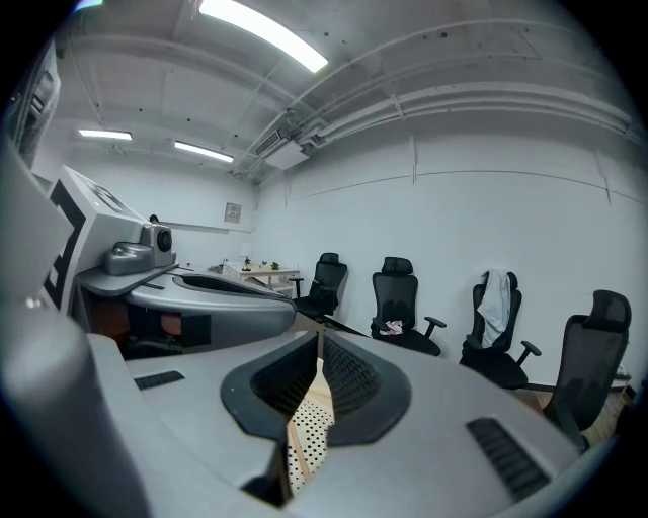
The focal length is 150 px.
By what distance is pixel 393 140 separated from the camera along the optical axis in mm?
1705

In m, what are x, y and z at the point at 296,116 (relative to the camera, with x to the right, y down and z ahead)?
(-0.465, -2.279, 1.953)

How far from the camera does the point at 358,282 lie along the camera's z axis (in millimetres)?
2027

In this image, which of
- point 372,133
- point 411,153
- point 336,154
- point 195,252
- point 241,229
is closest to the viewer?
point 411,153

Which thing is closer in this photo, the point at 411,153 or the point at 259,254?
the point at 411,153

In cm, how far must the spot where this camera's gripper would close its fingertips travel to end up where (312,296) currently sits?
205.2

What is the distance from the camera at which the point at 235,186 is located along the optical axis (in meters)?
3.903

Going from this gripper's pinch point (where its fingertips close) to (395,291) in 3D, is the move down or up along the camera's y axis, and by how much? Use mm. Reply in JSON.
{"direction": "down", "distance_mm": 314}

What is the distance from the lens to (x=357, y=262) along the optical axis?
6.737 feet

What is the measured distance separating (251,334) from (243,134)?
388.9cm

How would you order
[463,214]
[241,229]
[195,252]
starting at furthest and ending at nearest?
1. [241,229]
2. [195,252]
3. [463,214]

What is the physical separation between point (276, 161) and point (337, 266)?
2448 mm

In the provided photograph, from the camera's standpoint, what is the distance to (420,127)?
4.709 feet

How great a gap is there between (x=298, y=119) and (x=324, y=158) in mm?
832

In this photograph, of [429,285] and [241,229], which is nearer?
[429,285]

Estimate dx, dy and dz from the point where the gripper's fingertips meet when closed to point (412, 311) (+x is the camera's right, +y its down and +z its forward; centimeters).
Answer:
(92.5, 51.8, 131.6)

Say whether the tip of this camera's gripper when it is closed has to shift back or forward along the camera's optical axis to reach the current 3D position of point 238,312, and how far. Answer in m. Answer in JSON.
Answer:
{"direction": "back", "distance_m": 0.026}

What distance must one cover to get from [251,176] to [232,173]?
1.897 feet

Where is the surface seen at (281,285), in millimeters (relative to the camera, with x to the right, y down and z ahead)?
(-795, 544, 2758)

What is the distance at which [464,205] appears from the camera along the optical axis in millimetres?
1185

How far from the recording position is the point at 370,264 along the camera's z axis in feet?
6.322

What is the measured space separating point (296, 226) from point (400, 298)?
2.292 meters

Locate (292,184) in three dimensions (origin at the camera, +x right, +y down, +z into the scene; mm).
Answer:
(-733, -1620, 3212)

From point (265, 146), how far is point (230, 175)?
215.8 centimetres

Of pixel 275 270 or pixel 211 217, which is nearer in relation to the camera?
pixel 275 270

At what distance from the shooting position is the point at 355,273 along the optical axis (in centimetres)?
206.6

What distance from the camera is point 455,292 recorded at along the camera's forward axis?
4.023 ft
